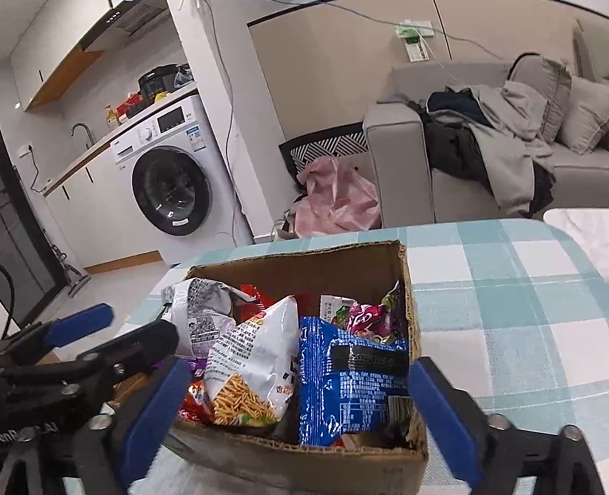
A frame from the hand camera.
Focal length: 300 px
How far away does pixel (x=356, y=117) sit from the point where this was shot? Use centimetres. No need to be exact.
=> It's 188 centimetres away.
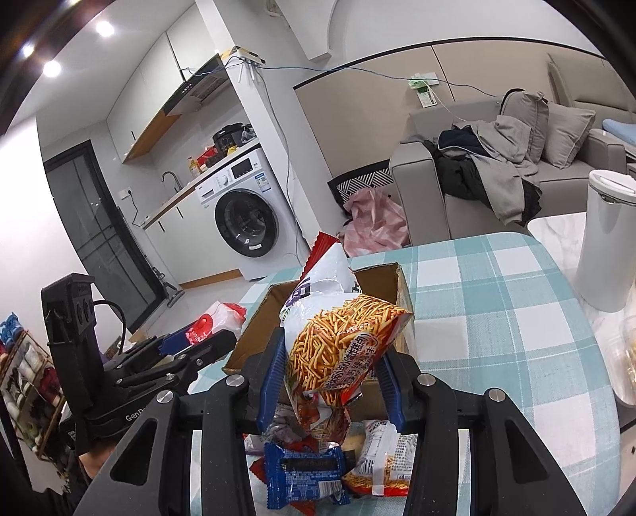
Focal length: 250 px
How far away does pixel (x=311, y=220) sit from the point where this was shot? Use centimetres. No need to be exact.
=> It's 180 centimetres away.
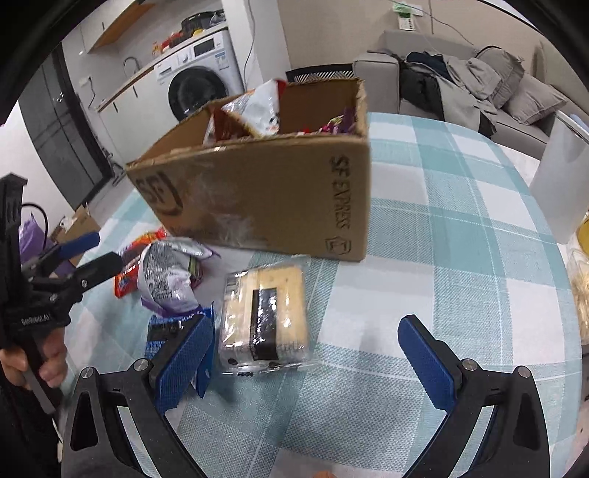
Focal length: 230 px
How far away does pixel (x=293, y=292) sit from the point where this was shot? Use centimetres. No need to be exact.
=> It's 17 centimetres away.
